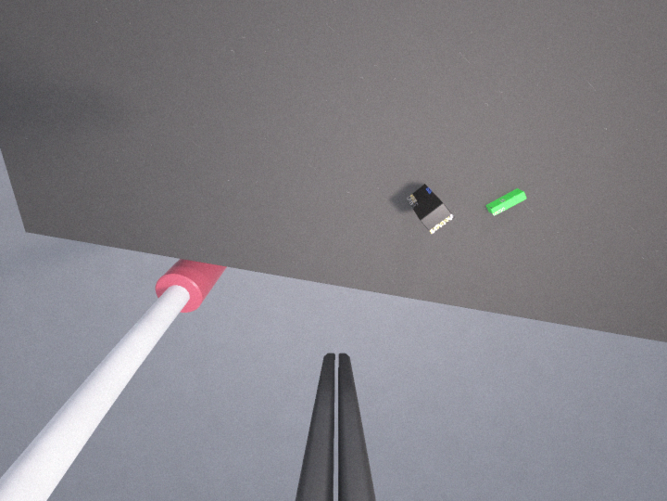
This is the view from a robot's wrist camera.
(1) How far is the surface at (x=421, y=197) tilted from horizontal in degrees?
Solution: Roughly 90°.
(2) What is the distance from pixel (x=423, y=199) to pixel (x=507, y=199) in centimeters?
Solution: Roughly 14.6 cm.
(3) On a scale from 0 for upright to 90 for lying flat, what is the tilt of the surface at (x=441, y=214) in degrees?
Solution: Roughly 90°.
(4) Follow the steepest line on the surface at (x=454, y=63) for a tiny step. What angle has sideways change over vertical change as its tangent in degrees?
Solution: Roughly 90°.
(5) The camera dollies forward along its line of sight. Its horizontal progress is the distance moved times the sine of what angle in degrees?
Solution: Roughly 27°.
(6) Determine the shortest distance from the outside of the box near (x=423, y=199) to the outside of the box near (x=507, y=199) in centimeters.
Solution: Roughly 8.7 cm.
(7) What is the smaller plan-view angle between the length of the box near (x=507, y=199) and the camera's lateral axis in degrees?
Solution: Roughly 34°.
